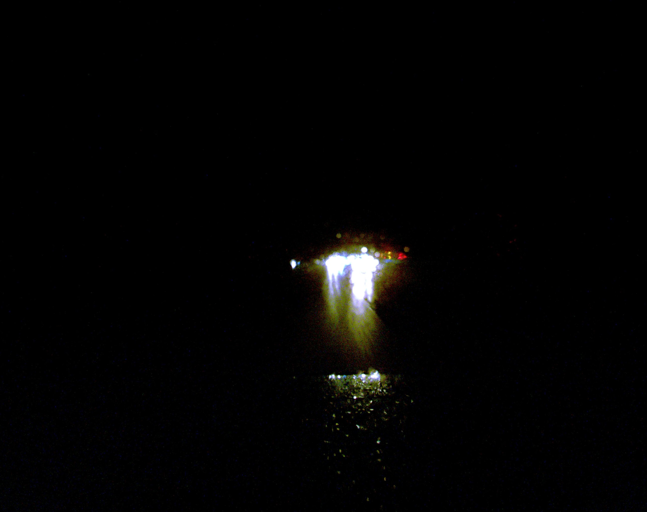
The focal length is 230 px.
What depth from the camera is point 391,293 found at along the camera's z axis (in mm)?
10022

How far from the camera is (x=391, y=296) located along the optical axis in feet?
30.0

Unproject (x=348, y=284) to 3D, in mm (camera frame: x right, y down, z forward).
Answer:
(1393, 1549, 13639)

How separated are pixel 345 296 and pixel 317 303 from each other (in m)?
1.67

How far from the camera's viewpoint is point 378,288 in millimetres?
11717

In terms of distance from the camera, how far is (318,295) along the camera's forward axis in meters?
9.72

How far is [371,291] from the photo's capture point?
10.7 metres

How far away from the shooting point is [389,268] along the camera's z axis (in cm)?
2733

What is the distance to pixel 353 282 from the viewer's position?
14608 millimetres

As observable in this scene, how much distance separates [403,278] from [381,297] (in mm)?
7726

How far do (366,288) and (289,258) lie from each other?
2235 cm

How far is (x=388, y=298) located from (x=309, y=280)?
842 cm

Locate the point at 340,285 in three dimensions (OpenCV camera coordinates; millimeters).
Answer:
(913, 1551, 13275)

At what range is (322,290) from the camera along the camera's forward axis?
11.4 meters

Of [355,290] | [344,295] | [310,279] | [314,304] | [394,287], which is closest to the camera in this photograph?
[314,304]

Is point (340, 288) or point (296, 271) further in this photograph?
point (296, 271)

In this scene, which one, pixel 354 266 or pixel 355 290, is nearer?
pixel 355 290

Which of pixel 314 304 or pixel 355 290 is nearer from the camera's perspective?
pixel 314 304

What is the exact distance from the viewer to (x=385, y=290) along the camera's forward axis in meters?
10.6

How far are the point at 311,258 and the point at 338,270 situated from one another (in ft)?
83.5

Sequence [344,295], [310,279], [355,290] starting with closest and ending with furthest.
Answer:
[344,295]
[355,290]
[310,279]

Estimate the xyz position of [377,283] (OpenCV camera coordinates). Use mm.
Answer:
(3133, 1484, 13434)

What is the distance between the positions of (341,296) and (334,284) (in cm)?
402
